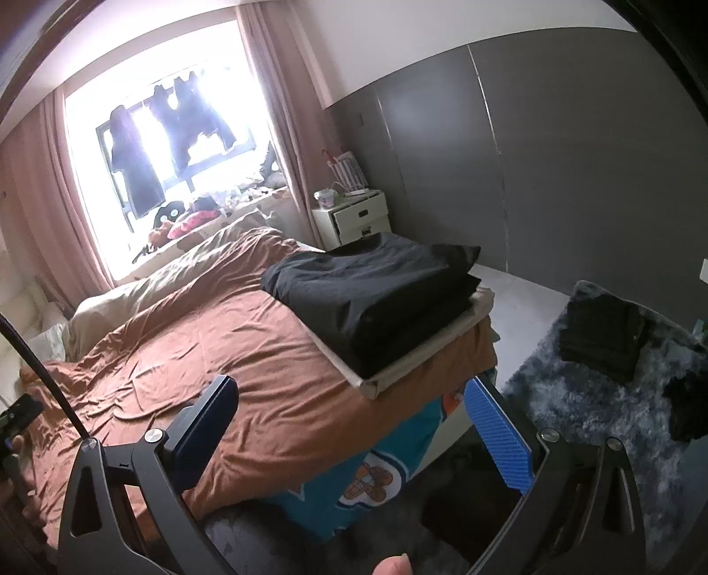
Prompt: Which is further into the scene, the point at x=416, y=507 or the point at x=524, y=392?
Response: The point at x=524, y=392.

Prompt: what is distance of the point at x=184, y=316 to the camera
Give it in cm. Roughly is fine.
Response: 88 cm from the camera.

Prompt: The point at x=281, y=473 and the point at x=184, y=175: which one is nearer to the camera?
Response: The point at x=281, y=473 is nearer the lens.

